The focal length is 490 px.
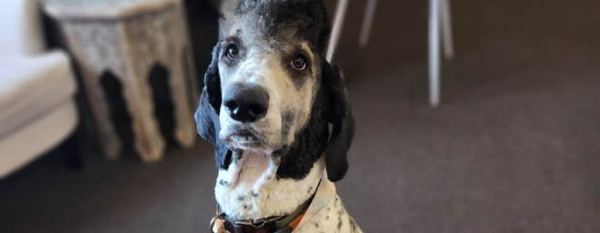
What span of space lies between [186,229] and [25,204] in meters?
0.60

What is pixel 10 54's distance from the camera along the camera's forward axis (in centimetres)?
156

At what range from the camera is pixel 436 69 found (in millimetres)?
2203

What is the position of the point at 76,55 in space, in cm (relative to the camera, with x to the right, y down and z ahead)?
(-76, -21, 166)

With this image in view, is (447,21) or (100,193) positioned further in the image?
(447,21)

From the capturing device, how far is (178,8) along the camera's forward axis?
5.69ft

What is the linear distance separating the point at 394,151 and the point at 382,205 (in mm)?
346

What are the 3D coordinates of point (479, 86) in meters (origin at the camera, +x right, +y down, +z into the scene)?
(0.90, -0.15, 2.44)

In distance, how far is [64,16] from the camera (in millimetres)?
1564

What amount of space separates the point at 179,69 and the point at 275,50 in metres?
1.25

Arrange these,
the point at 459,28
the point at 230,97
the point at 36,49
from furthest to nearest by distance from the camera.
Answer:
the point at 459,28, the point at 36,49, the point at 230,97

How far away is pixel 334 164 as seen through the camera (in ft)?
2.31

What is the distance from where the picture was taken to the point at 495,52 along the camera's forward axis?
9.20 feet

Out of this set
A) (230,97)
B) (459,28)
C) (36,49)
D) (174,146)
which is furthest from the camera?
(459,28)

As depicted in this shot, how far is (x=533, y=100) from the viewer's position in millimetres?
2297

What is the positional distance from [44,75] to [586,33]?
298 centimetres

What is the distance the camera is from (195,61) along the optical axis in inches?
102

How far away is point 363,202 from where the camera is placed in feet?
5.50

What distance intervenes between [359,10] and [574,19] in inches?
54.9

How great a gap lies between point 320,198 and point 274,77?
0.78ft

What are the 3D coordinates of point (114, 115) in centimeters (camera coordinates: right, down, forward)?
(-83, -1, 218)

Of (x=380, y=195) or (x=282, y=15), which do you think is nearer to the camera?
(x=282, y=15)

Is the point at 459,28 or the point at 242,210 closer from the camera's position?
the point at 242,210
